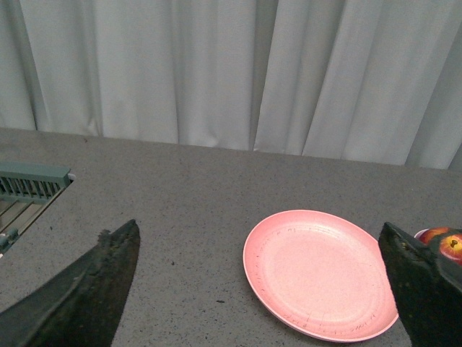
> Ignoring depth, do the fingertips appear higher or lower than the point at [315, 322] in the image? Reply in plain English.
The fingertips are higher in the image.
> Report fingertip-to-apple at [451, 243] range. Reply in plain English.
I estimate 0.442 meters.
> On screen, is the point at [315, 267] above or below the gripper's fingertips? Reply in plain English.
In the image, the point at [315, 267] is below the gripper's fingertips.
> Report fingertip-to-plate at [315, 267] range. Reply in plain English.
I estimate 0.379 meters.
